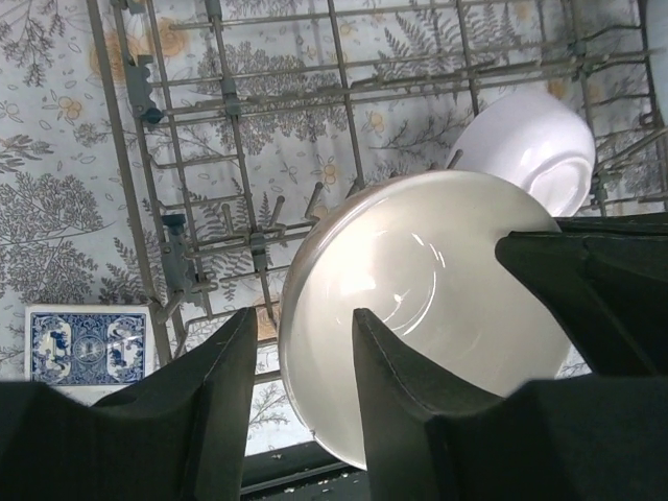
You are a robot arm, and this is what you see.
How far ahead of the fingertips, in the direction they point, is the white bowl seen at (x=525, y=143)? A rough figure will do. 15 centimetres
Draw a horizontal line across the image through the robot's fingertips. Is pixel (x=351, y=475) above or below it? below
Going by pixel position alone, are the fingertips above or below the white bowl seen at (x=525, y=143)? below
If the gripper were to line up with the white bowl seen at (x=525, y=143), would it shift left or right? right
